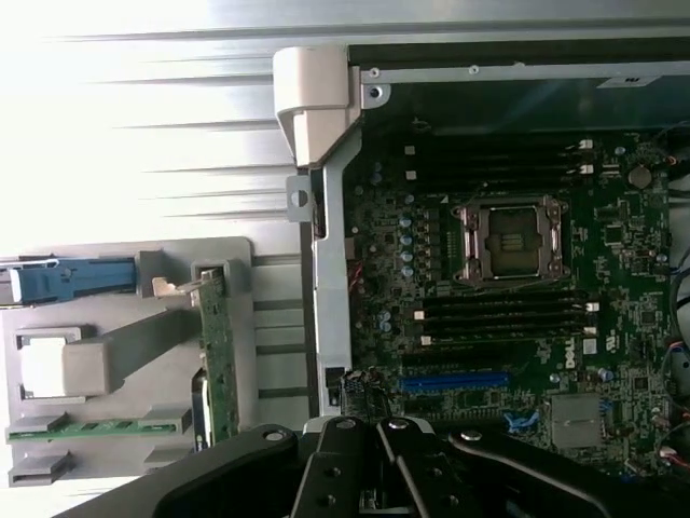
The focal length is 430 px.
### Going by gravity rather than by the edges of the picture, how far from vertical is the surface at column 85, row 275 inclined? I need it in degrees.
3°.

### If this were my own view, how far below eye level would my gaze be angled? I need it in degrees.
89°.

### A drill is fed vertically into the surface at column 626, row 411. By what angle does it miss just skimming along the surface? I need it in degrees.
89°.

